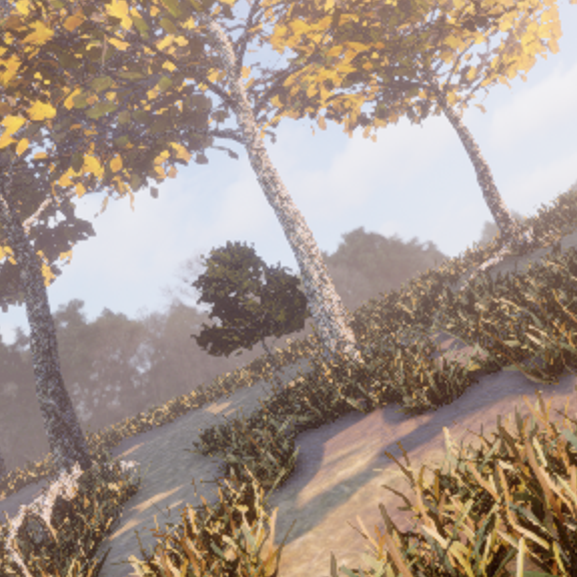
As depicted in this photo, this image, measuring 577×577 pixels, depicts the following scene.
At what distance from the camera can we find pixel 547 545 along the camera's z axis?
6885 millimetres

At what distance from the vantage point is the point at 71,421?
29.5 m

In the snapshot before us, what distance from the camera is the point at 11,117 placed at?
90.5 feet

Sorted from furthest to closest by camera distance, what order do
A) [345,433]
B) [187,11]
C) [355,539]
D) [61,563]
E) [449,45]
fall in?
[187,11] → [449,45] → [345,433] → [61,563] → [355,539]

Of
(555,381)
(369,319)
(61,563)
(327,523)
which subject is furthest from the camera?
(369,319)

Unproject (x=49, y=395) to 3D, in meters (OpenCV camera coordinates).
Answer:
(-10.76, 4.51, 29.19)

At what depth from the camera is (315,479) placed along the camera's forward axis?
47.2 ft

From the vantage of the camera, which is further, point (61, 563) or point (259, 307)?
point (259, 307)

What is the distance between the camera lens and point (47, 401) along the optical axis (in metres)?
29.2

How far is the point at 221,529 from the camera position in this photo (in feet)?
42.8

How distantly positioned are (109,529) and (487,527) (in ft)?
50.3

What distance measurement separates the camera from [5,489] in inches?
1505

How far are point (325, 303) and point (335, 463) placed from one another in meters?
11.4

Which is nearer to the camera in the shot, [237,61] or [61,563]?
[61,563]

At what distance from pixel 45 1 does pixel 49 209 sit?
1971cm

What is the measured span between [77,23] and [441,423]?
62.5ft

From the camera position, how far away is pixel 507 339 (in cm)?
1511

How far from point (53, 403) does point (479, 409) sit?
2151 cm

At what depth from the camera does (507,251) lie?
30590mm

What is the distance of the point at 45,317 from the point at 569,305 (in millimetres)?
23058

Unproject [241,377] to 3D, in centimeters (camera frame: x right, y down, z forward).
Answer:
(-259, 427, 3452)

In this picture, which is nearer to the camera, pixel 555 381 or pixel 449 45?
pixel 555 381

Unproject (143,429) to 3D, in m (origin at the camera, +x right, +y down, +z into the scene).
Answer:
(-8.09, 7.33, 36.56)
